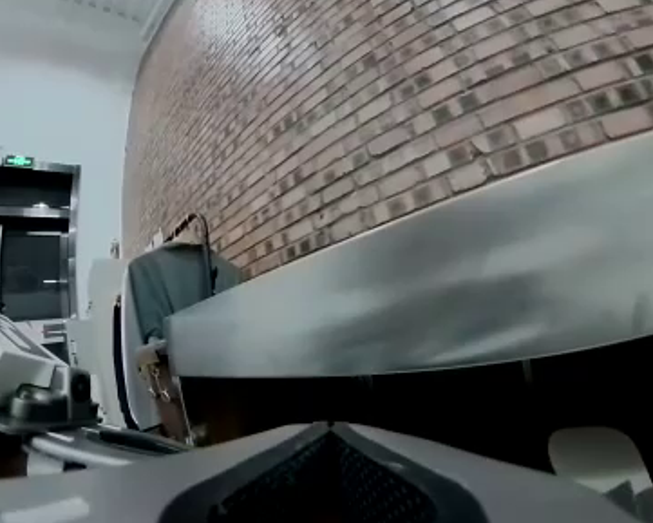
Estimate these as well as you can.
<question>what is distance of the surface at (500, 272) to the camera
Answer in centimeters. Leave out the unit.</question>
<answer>10.7</answer>
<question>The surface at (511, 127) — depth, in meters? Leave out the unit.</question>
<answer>0.526</answer>
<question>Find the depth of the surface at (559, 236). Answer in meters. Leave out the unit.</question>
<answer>0.093</answer>
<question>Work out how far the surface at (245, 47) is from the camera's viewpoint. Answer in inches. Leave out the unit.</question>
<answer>49.7</answer>
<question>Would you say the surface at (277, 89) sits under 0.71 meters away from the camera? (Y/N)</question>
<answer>N</answer>
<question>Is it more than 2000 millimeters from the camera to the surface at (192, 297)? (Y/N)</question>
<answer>N</answer>
